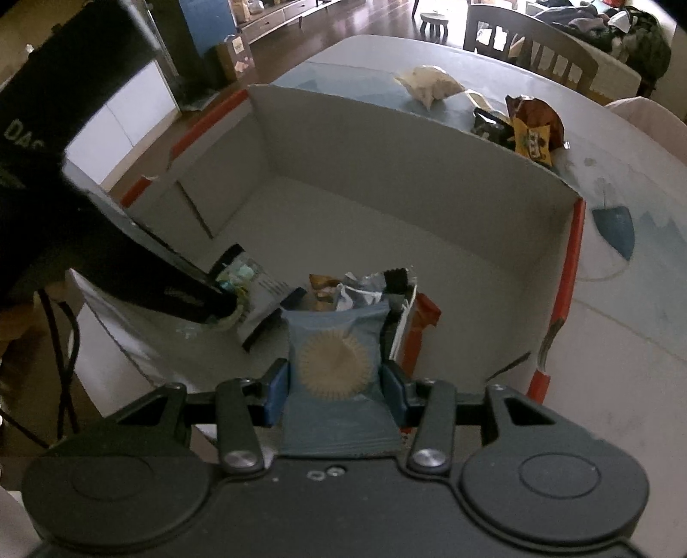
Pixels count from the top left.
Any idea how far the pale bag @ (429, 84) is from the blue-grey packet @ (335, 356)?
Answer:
roughly 36.7cm
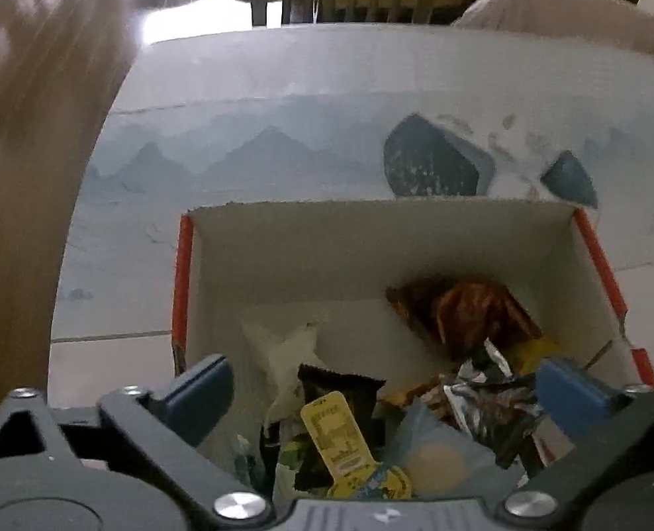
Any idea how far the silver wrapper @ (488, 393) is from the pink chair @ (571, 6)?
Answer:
roughly 86.9cm
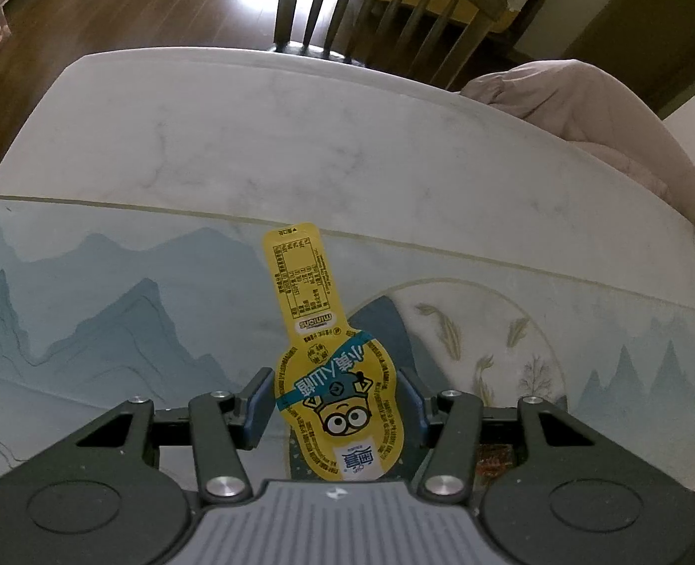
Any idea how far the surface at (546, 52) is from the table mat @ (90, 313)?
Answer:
roughly 210.3cm
